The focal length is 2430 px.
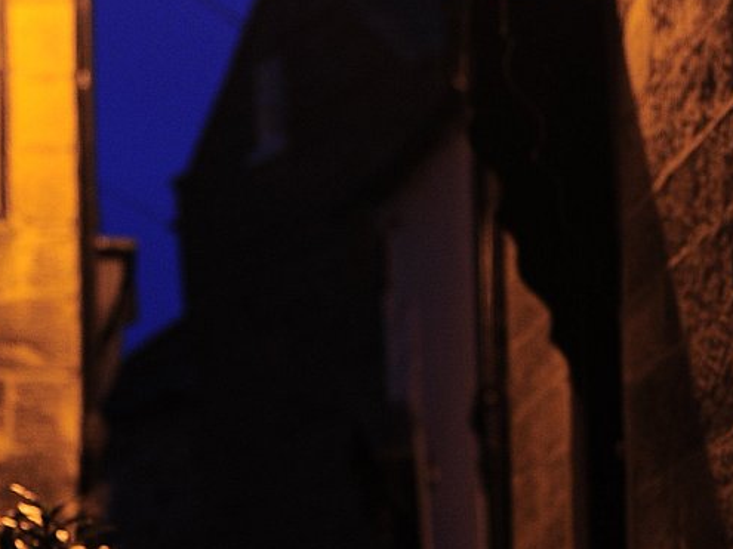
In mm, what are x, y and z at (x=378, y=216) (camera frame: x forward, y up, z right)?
(23049, 543, 114)

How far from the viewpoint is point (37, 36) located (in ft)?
47.8

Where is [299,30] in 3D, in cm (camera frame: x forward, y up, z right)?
(3018, 299, -81)

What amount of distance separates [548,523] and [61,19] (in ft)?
16.3

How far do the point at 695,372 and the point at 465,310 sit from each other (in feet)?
39.3

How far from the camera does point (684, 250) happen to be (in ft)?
26.6

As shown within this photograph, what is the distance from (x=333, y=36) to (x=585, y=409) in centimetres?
1933

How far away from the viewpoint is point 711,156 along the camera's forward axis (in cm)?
772

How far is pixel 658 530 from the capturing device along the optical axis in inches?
328

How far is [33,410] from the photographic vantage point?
1412 cm

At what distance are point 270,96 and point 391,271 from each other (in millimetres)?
8477

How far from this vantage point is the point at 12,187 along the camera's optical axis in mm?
14362

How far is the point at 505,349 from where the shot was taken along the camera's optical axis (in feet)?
41.4

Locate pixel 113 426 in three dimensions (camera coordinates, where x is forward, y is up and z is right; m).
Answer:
(33.15, -2.07, -3.41)

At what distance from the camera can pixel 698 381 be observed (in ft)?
25.7

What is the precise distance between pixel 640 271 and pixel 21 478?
6.14 meters

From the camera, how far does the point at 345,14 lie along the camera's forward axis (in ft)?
95.7

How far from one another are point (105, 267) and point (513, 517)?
17.6 ft
